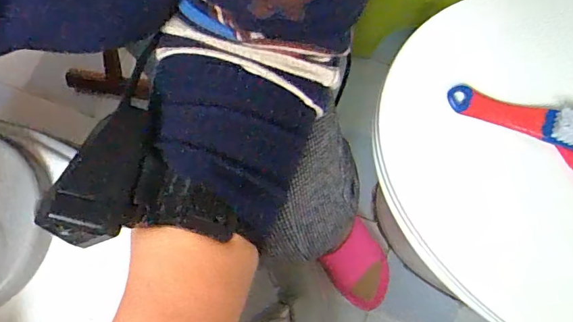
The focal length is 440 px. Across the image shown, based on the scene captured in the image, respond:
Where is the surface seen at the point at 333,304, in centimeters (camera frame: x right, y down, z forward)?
(8.1, 24.9, 74.7)

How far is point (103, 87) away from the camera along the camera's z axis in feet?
2.743

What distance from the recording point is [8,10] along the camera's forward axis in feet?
0.711

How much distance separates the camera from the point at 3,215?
0.993 feet

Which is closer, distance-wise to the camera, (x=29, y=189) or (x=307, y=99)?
(x=307, y=99)

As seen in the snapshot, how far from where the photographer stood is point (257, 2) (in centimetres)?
21.5

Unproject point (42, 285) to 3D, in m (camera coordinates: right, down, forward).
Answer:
(-0.169, 0.087, 0.312)

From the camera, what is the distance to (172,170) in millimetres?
225

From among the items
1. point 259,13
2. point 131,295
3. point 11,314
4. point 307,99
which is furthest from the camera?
point 11,314

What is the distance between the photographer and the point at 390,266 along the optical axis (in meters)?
0.769

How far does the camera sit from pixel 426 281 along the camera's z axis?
748 millimetres

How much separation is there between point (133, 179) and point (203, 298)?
0.068 metres

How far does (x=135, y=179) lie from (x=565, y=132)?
33.8 centimetres

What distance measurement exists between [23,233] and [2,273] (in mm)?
28

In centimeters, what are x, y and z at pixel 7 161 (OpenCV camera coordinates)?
(-19.3, 0.1, 31.3)

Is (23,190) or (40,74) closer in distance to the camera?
(23,190)

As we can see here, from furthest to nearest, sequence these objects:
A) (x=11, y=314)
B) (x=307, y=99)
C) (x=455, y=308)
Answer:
(x=455, y=308), (x=11, y=314), (x=307, y=99)

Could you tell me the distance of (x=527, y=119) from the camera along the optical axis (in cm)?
36.6

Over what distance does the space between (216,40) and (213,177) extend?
0.077 m

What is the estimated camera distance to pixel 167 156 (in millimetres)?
228

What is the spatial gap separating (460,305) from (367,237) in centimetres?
19.9

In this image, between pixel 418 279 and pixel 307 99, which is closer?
pixel 307 99
